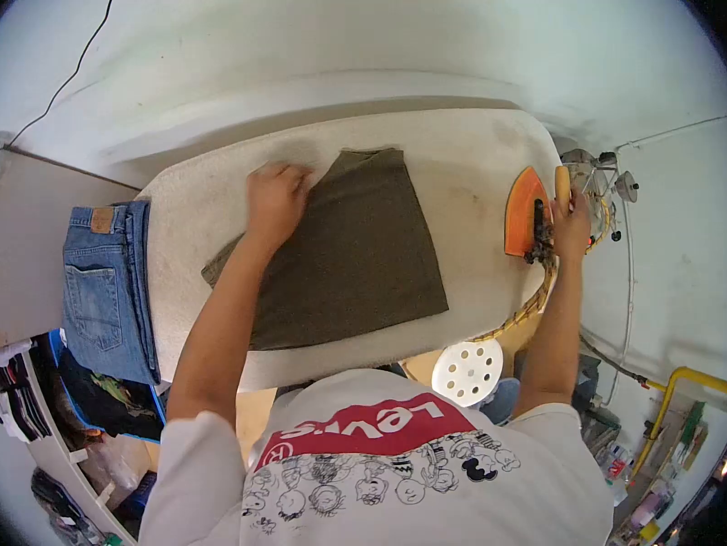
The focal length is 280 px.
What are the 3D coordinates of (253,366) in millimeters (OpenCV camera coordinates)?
(-198, 170, 459)

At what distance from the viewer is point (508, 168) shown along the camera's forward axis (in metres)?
0.494

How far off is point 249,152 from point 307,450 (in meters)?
0.453

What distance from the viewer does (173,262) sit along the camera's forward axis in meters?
0.416

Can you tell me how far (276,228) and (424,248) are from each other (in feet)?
0.810

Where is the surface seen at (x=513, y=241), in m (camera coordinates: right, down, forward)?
(0.295, -0.061, 0.488)

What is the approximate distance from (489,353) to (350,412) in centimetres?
82.6

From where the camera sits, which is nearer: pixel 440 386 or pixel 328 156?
pixel 328 156

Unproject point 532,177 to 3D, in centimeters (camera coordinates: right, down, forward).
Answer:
(35.8, -19.8, 48.4)

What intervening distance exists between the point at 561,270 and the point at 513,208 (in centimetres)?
17.8

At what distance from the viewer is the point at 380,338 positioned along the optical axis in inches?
18.85

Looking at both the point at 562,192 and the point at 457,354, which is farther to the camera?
the point at 457,354

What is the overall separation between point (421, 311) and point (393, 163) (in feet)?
0.843

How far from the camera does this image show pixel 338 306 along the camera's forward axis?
0.453m

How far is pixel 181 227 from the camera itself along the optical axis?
414 mm

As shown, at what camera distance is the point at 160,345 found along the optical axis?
422 millimetres

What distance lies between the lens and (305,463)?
18.2 cm

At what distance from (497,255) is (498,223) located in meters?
0.063

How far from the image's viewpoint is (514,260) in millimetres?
509

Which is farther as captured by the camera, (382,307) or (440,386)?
(440,386)

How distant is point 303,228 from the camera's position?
1.410 ft
